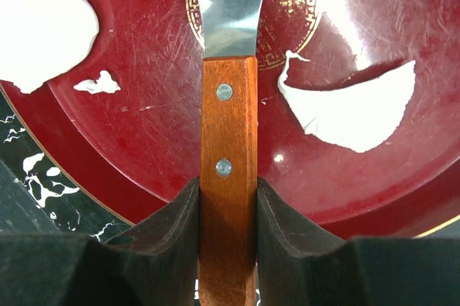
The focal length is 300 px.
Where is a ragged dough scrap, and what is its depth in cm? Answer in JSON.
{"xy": [352, 116], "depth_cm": 16.5}
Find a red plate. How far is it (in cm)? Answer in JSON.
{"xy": [119, 137], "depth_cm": 19.7}
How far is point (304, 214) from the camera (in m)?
0.194
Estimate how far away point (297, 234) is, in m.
0.078
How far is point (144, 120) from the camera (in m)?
0.189
